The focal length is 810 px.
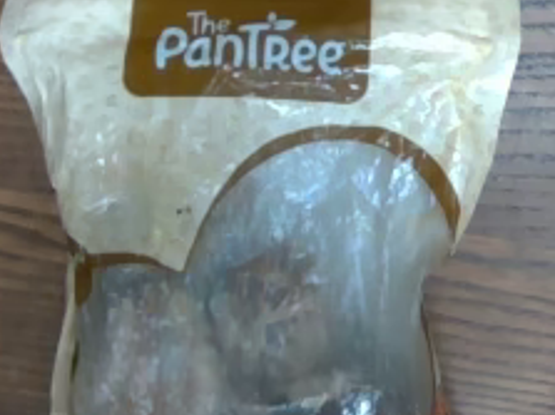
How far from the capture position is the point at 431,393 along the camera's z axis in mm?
244

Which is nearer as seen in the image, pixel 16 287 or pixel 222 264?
pixel 222 264

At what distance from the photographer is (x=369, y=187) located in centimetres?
23.4

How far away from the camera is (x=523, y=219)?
0.847 ft

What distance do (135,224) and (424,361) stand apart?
0.309ft

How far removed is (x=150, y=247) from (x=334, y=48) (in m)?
0.077

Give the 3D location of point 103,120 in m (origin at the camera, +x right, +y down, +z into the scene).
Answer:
(-0.047, -0.024, 0.233)

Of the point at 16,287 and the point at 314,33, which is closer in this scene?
the point at 314,33

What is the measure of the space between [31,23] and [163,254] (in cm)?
7.6

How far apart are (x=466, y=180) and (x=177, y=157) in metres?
0.084

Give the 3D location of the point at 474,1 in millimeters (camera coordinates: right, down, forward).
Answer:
(58, -61, 232)

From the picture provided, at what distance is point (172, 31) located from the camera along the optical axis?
23.4cm

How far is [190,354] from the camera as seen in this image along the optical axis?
0.240m

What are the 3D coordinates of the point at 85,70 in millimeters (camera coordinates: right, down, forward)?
(-52, -38, 235)

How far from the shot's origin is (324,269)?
236 millimetres

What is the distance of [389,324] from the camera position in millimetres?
238

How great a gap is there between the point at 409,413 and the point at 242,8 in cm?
12.8

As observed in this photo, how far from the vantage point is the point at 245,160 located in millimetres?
232

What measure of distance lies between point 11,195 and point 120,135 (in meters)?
0.064

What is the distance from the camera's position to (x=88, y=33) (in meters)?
0.237
